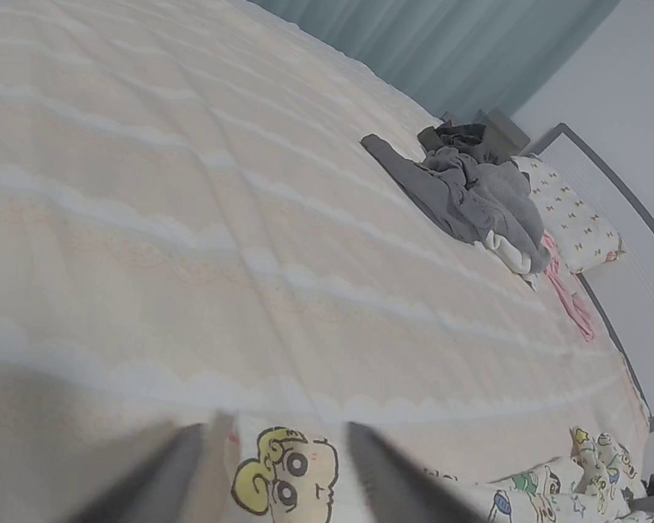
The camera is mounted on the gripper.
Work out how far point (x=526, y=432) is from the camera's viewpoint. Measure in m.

~0.252 m

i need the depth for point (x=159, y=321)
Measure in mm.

~118 mm

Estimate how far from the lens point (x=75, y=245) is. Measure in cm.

~11.1 cm

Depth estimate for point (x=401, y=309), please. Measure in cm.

~23.3 cm

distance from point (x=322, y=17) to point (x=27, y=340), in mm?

~1462 mm

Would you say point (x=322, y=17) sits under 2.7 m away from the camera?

Yes

